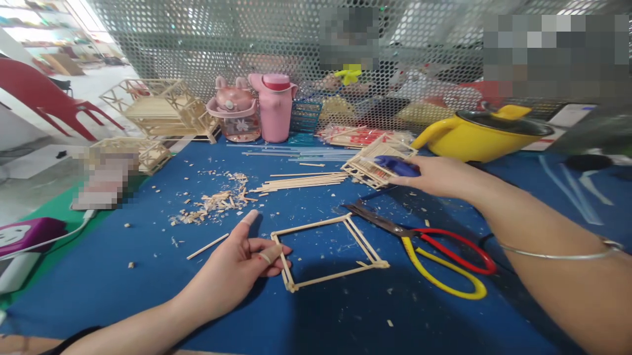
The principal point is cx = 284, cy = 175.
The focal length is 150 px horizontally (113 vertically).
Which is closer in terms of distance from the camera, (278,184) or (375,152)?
(278,184)

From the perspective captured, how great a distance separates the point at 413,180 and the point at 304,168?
0.680 ft

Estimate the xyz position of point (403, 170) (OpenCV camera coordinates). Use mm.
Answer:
(220, -12, 286)

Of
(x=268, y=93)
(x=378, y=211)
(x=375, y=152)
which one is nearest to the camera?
(x=378, y=211)

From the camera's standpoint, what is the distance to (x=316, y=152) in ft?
1.412

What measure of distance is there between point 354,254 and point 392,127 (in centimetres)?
58.5

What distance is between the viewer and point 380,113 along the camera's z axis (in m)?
0.529

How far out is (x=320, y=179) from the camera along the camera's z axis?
0.342 meters

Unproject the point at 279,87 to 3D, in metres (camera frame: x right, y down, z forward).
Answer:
(-0.010, -0.252, 0.332)

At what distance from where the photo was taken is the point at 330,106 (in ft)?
1.685

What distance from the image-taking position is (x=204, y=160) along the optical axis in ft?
1.270

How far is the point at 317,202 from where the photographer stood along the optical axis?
30.2 cm

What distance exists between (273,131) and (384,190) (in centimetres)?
32.9

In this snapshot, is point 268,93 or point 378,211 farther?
point 268,93

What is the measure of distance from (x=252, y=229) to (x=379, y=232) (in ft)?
0.700

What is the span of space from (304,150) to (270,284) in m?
0.371

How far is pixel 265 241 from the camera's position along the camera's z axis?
0.215 metres

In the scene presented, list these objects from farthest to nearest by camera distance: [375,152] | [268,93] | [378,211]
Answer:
[375,152], [268,93], [378,211]

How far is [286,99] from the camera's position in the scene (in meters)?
0.354

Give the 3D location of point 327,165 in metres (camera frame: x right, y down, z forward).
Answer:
(0.108, -0.035, 0.388)

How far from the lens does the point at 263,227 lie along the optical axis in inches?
10.23

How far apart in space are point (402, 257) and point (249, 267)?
228mm
